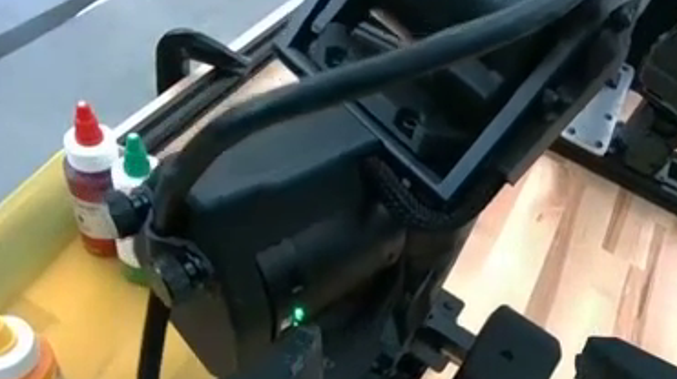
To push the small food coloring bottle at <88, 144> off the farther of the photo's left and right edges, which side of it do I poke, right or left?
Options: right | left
left
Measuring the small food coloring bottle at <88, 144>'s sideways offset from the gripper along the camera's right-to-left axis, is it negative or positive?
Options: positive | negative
positive
